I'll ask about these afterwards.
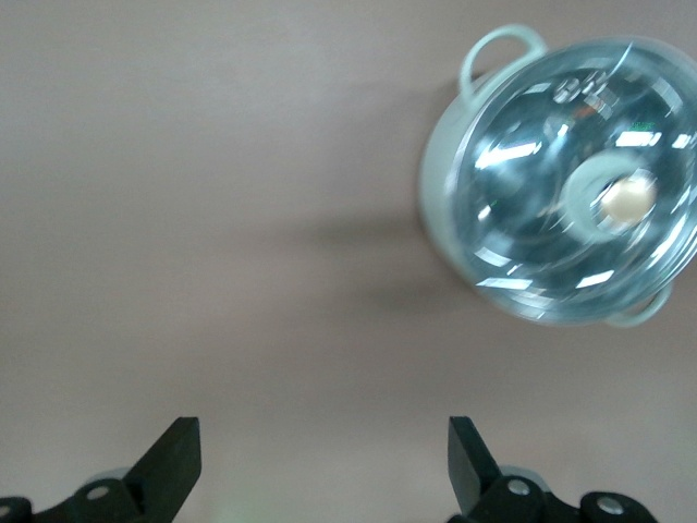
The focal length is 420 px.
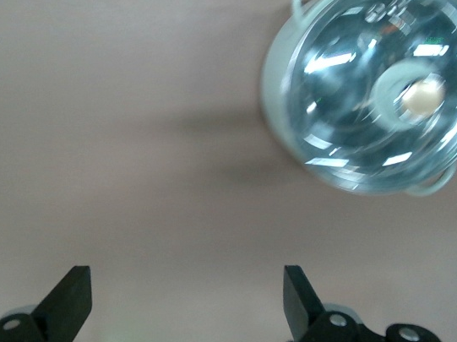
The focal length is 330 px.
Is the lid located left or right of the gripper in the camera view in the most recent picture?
right

